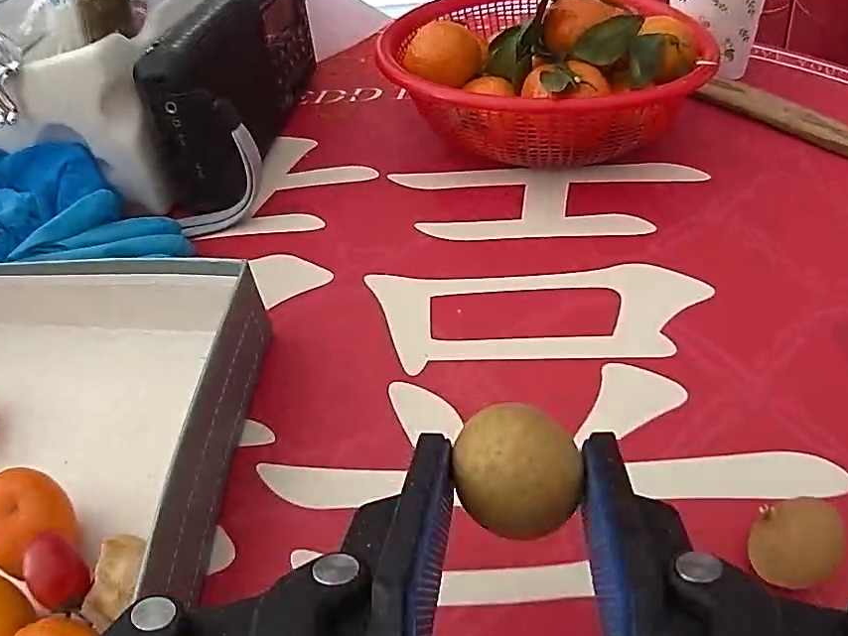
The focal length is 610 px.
Q1. distance from the round yellow-brown fruit at (x=516, y=482) to the red basket at (x=549, y=120)? Tell me briefly.
A1. 17.1cm

Q2. Determine whether the round yellow-brown fruit is narrower than 4cm. Write 1 for yes and 0 for no.
A2. 1

Q3. What's the spatial distance between the white tray at (x=212, y=378) and the paper cup at (x=720, y=1)? Tell me briefly.
A3. Somewhere around 32.3cm.

Q4. Which has the larger depth value, the black radio or the round yellow-brown fruit? Answer in a sentence.
A4. The black radio is more distant.

Q5. Camera distance of the white tray? Answer in a sentence.
A5. Its depth is about 16.2cm.

Q6. Which would the camera see as farther away: the paper cup or the red basket? Answer in a sentence.
A6. The paper cup is the farther one.

